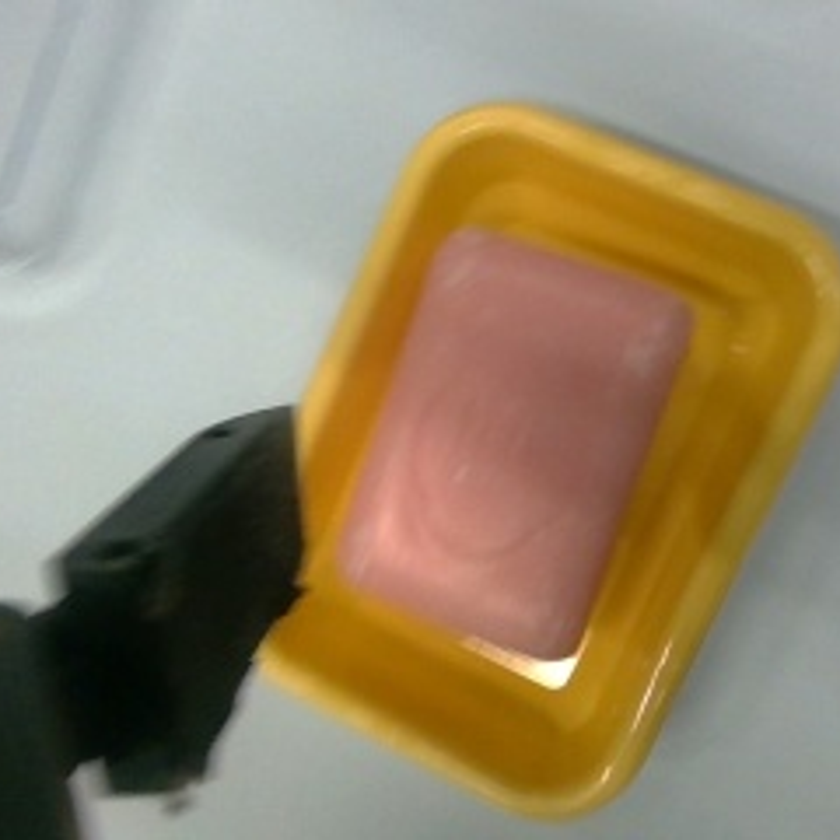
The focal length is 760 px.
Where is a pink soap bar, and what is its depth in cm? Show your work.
Position in the image: (547, 344)
Edges: (446, 623), (575, 260)
Size in the image = sqrt((575 - 446)**2 + (623 - 260)**2) = 385 px
True size ~ 7.4 cm
Distance from the camera = focal length * true size / size in the image = 760 * 7.4 / 385 = 14.6 cm
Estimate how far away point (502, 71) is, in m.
0.187
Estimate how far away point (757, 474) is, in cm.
14.4
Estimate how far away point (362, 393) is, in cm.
16.5
